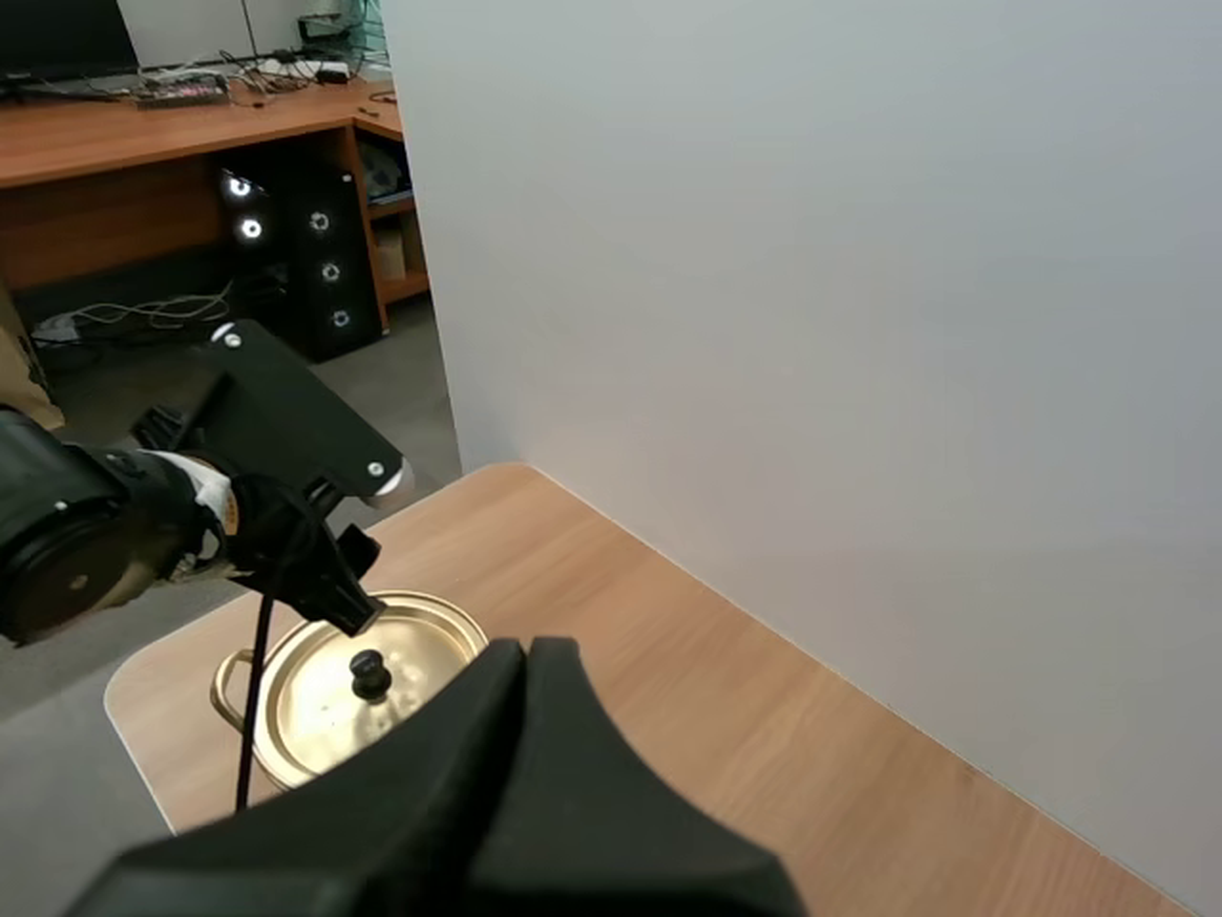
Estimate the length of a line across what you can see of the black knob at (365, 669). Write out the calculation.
Physical size ≈ 3.7 cm
Edges: (357, 653), (380, 699)
Size in pixels = √((380 − 357)² + (699 − 653)²) = 51 px
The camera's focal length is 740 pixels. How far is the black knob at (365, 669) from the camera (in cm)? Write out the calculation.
Depth = focal length × physical size ÷ size in pixels = 740 × 3.7 ÷ 51 = 53.7 cm
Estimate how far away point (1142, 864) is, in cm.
49.4
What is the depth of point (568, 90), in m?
0.538
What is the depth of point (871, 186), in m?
0.413
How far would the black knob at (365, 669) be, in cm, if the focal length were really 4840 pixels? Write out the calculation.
Depth = focal length × physical size ÷ size in pixels = 4840 × 3.7 ÷ 51 = 351.1 cm
